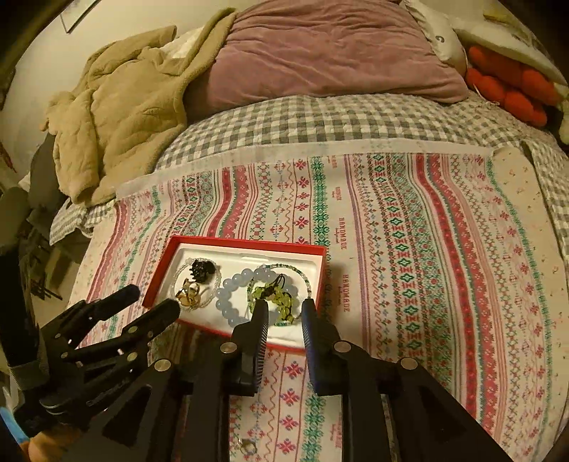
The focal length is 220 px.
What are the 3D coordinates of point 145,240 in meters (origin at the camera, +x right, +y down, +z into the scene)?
(-0.238, -0.016, 0.320)

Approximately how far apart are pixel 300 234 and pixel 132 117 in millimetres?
587

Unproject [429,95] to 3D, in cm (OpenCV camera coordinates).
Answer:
(38.2, -40.9, 37.6)

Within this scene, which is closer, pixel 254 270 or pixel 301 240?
pixel 254 270

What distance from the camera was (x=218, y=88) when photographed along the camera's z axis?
0.44m

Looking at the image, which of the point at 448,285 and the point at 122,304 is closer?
the point at 122,304

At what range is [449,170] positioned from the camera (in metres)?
0.26

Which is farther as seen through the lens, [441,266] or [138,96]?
[138,96]

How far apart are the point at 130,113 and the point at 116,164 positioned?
18.2cm

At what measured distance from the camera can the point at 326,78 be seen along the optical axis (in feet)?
1.33

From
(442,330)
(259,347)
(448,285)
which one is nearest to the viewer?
(259,347)

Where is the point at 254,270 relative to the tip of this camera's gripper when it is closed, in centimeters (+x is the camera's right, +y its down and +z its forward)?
(-3.0, -1.7, 7.7)

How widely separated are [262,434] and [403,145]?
1.361ft

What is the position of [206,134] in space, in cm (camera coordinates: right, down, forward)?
(-16.6, -24.4, 39.3)

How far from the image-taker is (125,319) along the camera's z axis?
0.25 m

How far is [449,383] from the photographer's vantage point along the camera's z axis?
0.14 m

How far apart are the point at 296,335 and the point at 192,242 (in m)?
0.16

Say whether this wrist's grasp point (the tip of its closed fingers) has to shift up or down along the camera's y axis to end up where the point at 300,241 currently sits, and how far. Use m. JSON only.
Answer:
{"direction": "up", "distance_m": 0.046}

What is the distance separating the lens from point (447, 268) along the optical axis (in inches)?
7.74

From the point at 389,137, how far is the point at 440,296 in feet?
0.85

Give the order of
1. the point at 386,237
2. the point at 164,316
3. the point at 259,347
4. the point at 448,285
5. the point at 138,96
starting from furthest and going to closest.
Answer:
the point at 138,96 → the point at 386,237 → the point at 448,285 → the point at 164,316 → the point at 259,347

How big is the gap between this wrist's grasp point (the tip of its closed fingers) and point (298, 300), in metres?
0.06

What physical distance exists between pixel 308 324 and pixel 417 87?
0.62m

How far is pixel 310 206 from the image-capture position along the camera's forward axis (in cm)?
28.1

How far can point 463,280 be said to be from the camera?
183mm

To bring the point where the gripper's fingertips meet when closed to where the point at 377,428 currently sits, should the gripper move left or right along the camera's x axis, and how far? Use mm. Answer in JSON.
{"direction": "right", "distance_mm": 24}

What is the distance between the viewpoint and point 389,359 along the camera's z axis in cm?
16.8
